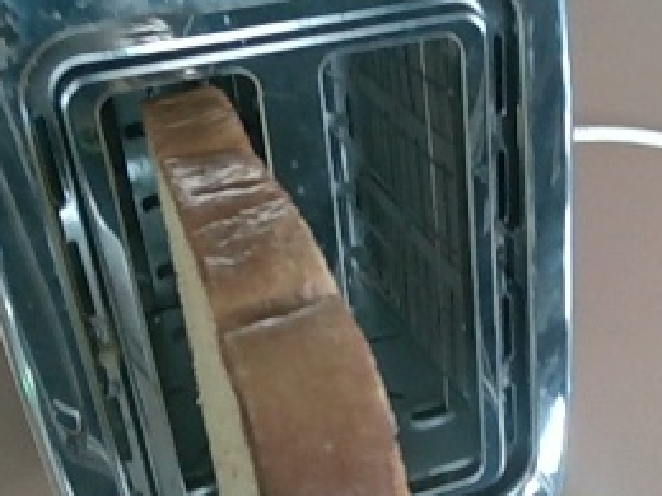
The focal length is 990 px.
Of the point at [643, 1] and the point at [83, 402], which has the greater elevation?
the point at [83, 402]
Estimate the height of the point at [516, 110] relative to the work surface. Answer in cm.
approximately 18.1 centimeters
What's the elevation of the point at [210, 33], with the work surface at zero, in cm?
approximately 18.4 centimeters
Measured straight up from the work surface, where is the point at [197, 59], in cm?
approximately 18.3 centimeters
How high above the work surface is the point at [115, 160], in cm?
approximately 18.1 centimeters
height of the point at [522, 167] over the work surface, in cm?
approximately 18.1 centimeters
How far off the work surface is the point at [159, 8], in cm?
approximately 18.4 centimeters
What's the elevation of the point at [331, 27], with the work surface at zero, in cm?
approximately 18.4 centimeters
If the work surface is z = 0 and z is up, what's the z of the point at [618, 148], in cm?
approximately 0.0 centimeters
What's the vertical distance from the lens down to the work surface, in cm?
approximately 40.9 centimeters
